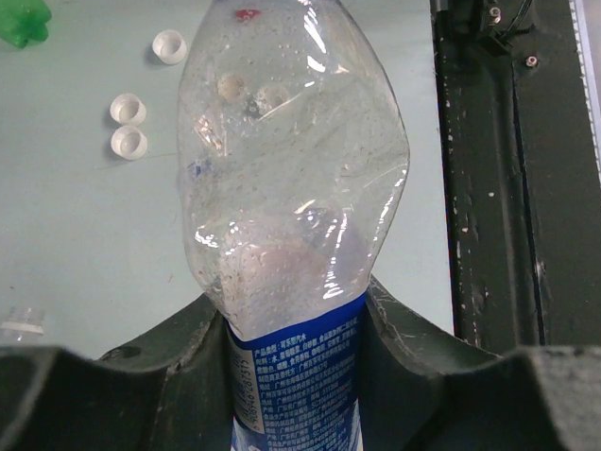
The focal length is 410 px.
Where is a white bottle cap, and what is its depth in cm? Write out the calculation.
Pixel: (128, 143)
Opposite edges: (117, 154), (140, 131)
Apparent size = sqrt((140 - 117)^2 + (154 - 131)^2) = 33 px
Actual size: about 3.1 cm
Depth = focal length * actual size / apparent size = 410 * 3.1 / 33 = 38.5 cm
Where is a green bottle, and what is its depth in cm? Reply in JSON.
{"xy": [13, 26], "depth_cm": 41.0}
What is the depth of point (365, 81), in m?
0.098
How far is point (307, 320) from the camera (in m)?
0.096
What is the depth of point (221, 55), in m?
0.088
